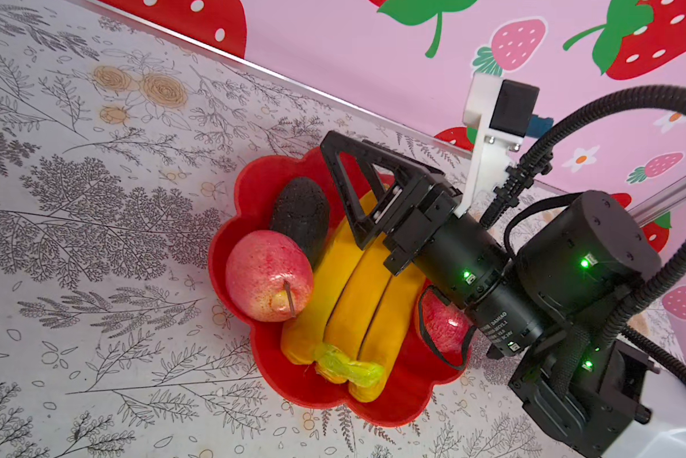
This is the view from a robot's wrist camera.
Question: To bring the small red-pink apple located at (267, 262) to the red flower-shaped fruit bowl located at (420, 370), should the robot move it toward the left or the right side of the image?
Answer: Right

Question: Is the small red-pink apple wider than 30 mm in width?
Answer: Yes

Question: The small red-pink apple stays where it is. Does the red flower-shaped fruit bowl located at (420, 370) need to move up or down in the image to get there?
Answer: Up

